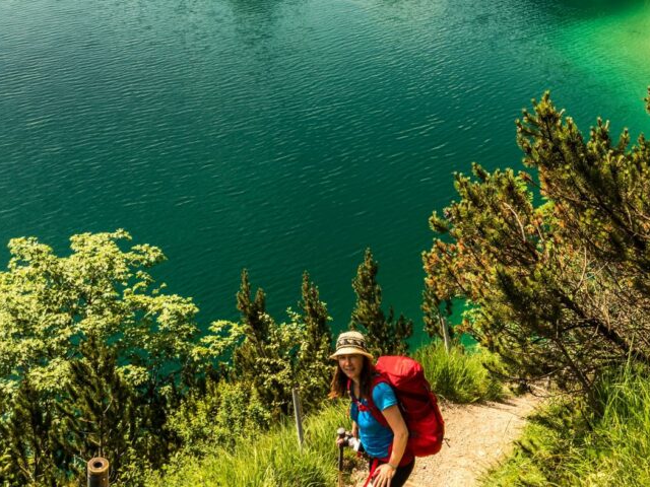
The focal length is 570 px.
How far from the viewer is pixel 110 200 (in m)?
29.2

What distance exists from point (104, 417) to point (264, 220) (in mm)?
19178

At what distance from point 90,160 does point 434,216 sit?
29460 mm

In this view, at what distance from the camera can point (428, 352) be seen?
32.3 ft

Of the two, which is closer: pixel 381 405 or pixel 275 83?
pixel 381 405

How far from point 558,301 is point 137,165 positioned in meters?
30.2

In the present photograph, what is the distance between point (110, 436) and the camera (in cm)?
907

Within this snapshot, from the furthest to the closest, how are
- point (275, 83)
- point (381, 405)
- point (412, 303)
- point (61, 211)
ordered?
point (275, 83) → point (61, 211) → point (412, 303) → point (381, 405)

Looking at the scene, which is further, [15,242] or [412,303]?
[412,303]

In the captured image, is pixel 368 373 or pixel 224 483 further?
pixel 224 483

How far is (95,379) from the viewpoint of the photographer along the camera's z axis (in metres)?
8.76

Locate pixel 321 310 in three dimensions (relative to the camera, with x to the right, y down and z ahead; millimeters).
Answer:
(-100, 1757, 14864)

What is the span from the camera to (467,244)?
7038 mm

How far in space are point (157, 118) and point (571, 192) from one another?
35.1 meters

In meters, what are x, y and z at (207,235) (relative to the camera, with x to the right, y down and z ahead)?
(-5.56, -0.36, 26.76)

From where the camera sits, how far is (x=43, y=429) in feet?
32.6

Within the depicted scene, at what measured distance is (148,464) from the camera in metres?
9.56

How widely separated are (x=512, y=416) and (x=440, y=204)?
68.0 feet

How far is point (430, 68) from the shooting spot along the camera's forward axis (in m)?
42.4

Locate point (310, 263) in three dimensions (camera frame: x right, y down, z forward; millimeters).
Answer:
(-664, 876, 25248)

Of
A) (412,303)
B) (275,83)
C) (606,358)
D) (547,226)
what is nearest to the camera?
(606,358)

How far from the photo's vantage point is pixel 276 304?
23.0 metres

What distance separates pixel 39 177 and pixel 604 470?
32692 millimetres
